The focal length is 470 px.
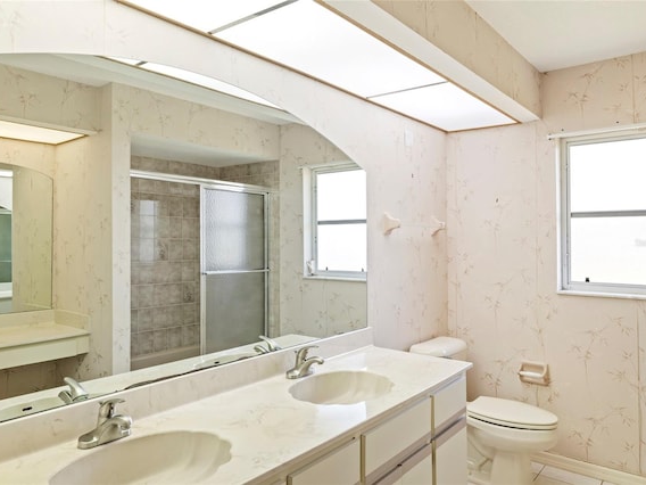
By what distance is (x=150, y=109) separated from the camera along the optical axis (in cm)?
160

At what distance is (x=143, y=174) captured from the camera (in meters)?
1.58

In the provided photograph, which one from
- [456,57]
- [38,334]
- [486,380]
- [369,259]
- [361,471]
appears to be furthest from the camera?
[486,380]

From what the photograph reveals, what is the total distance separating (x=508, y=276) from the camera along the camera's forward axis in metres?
3.23

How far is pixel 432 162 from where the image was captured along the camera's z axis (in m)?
3.32

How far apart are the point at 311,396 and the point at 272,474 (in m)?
0.81

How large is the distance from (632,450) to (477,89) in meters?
2.29

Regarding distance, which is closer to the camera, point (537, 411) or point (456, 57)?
point (456, 57)

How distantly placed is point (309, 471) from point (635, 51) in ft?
9.63

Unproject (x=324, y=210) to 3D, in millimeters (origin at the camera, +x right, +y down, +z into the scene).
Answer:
(8, -167, 2397)

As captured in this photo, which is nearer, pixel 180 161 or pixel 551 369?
pixel 180 161

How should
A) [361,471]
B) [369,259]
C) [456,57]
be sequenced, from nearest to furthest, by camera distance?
[361,471] < [456,57] < [369,259]

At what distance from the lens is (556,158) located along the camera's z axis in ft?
10.0

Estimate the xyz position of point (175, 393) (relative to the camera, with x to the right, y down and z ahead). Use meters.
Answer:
(-0.51, 0.52, 1.60)

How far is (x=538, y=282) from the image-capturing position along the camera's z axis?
311cm

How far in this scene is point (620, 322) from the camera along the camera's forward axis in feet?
9.30

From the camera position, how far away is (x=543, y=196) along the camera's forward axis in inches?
122

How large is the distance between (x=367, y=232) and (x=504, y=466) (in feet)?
5.02

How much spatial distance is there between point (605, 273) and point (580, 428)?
3.23 ft

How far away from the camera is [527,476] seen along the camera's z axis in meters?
2.67

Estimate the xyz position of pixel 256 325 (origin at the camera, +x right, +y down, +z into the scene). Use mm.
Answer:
(-288, 355, 2005)

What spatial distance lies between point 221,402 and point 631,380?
2.48 m

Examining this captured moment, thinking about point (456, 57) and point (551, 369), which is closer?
point (456, 57)
